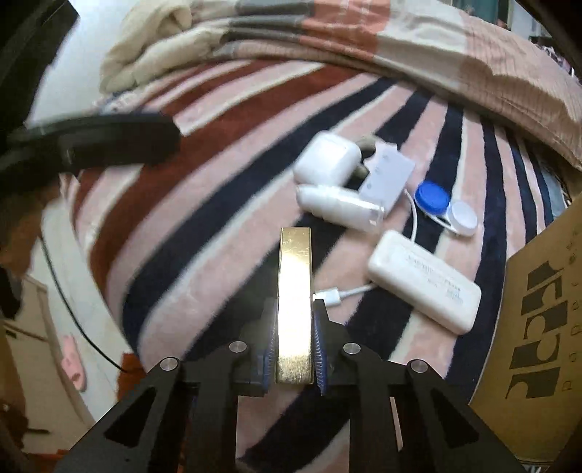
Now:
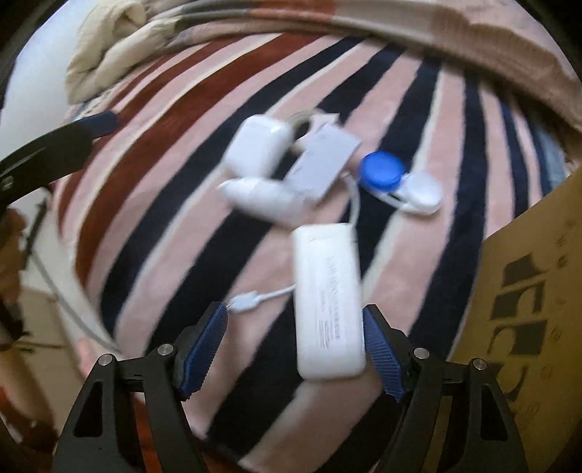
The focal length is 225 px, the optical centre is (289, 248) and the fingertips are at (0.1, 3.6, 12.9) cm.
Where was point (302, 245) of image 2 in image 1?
[392, 246]
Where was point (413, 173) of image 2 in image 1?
[453, 202]
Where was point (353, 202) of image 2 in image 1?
[413, 219]
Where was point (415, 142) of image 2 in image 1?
[452, 177]
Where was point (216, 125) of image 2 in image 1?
[279, 134]
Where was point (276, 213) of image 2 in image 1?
[355, 218]
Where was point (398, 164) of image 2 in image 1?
[444, 192]
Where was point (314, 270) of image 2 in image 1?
[409, 267]
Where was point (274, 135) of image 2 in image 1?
[349, 151]
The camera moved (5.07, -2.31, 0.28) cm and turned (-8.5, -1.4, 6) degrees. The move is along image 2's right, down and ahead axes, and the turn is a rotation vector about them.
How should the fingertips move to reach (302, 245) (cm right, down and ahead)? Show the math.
Same point in image 1: (392, 246)
Lens distortion: small
Corrected for the turn = (392, 246) rotated by (8.5, 1.4, -6) degrees = (398, 201)
Disparity in x = 398 - 302 = 96 px
Pixels from centre = 398 - 289 = 109 px
Depth = (focal length * move right - pixels from centre * move ahead) / disparity = (225 * 5.07 - 109 * 0.28) / 96 = (1140.75 - 30.52) / 96 = 1110.23 / 96 = 11.6 cm
Right of the camera = (x - centre x) * depth / focal length = (302 - 289) * 11.6 / 225 = 0.7 cm
Down from the camera = (y - centre y) * depth / focal length = (245 - 248) * 11.6 / 225 = -0.2 cm
From the fingertips = (right, down, depth) - fingertips = (0.7, -0.2, 11.6) - (0.1, 3.6, 12.9) = (0.6, -3.8, -1.3) cm
Between the fingers? no
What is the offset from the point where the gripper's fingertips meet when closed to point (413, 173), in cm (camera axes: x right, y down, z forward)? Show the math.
Same point in image 1: (453, 202)
Lens distortion: too large to triangulate
Depth: about 12.9 cm
Right of the camera: about 8.3 cm
Down from the camera: about -5.1 cm
From the fingertips = (right, down, depth) - fingertips = (8.3, -5.1, 12.9) - (0.1, 3.6, 12.9) = (8.2, -8.7, 0.0) cm
Between the fingers? no
